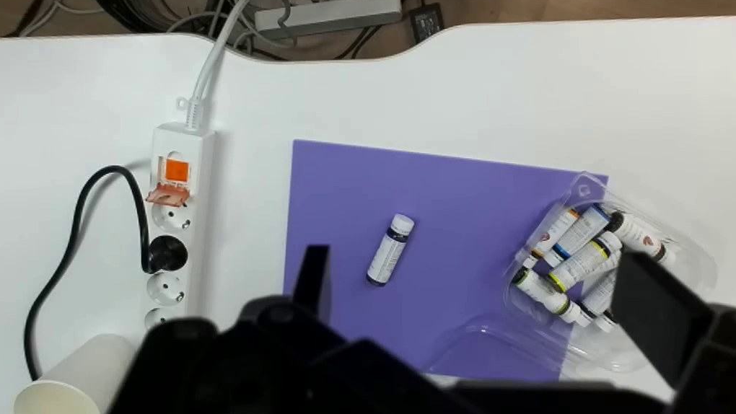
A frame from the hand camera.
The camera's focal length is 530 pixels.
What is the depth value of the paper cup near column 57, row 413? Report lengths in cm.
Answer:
52 cm
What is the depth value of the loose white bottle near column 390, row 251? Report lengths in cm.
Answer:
54 cm
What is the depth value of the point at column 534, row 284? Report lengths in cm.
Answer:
55 cm
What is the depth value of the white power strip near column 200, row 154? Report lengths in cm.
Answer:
52 cm
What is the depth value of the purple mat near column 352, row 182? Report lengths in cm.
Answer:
55 cm
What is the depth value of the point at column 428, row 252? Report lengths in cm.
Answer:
57 cm
